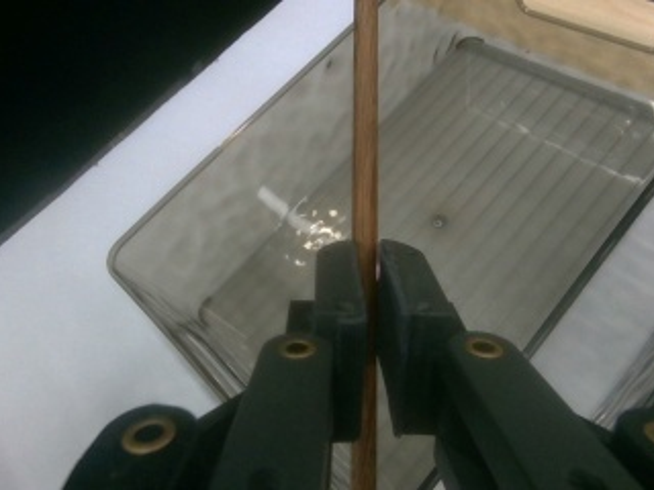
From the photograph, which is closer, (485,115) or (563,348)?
(563,348)

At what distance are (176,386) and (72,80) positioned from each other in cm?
24.3

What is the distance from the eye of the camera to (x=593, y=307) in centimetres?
20.6

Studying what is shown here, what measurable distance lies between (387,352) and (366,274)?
16 mm

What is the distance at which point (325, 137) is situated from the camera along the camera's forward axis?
10.03 inches

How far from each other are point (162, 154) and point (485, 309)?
24.2 centimetres

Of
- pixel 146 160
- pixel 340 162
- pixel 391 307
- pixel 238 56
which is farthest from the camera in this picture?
pixel 238 56

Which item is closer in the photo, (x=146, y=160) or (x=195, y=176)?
(x=195, y=176)

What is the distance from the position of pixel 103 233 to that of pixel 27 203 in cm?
8.6

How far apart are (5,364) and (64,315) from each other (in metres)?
0.045

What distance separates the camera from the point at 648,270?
0.207 m

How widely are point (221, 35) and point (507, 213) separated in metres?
0.274

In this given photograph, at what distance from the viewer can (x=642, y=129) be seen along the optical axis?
239 mm

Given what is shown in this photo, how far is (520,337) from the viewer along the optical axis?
0.677 ft

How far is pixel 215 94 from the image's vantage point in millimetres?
336

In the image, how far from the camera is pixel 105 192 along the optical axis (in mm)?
316

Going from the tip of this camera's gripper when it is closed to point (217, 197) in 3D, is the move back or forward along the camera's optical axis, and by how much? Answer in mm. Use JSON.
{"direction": "forward", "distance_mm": 107}

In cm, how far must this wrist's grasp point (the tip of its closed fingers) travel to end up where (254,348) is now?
14.0

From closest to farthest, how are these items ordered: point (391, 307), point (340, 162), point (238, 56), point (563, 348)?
point (391, 307) → point (563, 348) → point (340, 162) → point (238, 56)

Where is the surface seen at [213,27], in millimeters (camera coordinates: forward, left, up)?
(374, 96, 184)

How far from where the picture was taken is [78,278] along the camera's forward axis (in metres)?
0.287

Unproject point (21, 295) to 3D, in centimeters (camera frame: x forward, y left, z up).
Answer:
(29.2, 20.2, -3.3)

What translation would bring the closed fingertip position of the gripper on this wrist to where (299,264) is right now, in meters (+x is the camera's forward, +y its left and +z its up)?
(0.139, 0.024, -0.004)

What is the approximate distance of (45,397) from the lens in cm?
25.4

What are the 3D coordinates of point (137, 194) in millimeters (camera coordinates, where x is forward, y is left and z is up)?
(308, 131, 35)

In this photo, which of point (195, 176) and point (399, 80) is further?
point (399, 80)

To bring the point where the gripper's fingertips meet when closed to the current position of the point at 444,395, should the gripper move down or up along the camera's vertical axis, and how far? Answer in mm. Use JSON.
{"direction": "down", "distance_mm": 17}
